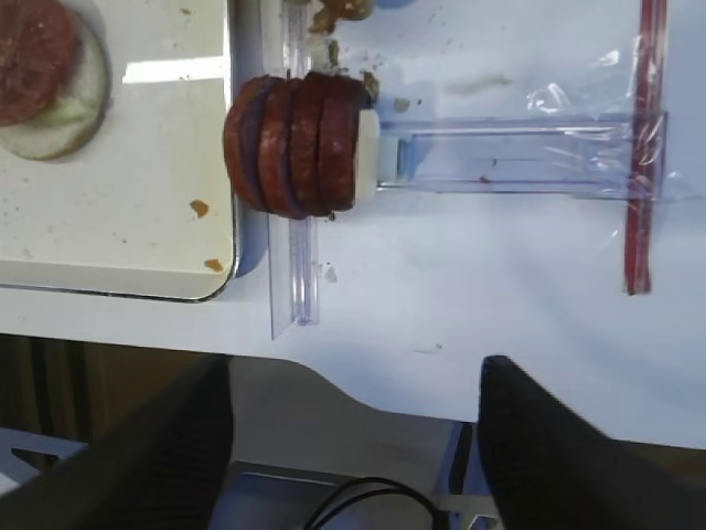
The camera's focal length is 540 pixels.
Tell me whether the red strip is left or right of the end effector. Right.
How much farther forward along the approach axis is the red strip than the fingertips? About 14 centimeters.
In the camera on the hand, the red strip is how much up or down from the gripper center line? 2 centimeters up.
